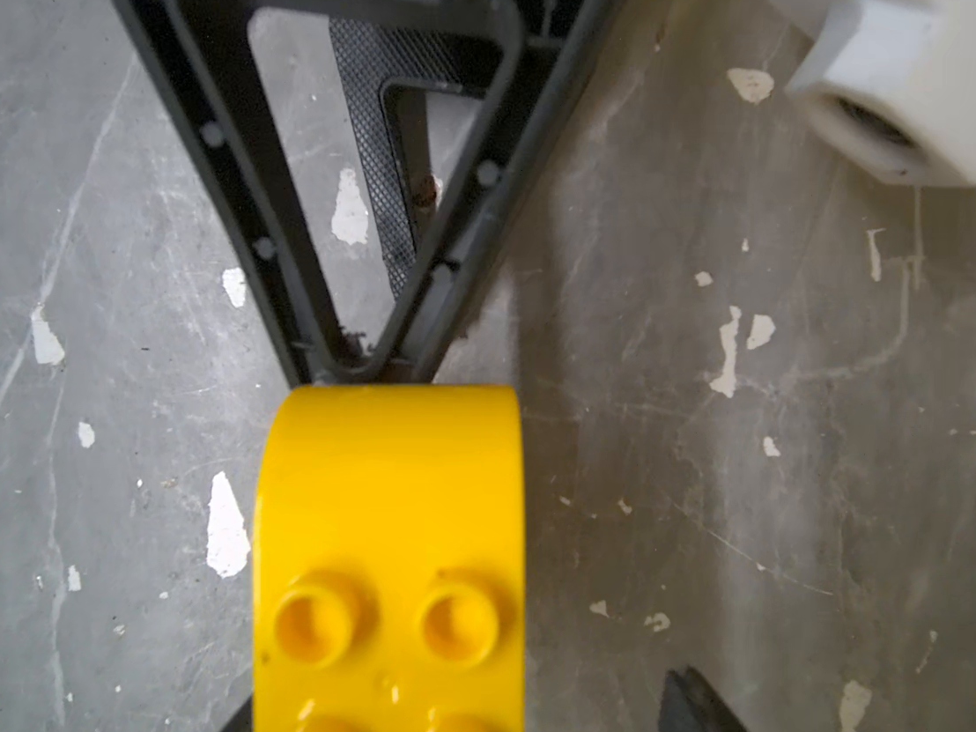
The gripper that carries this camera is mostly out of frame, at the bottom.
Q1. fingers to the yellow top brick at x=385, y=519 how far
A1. 4.3 cm

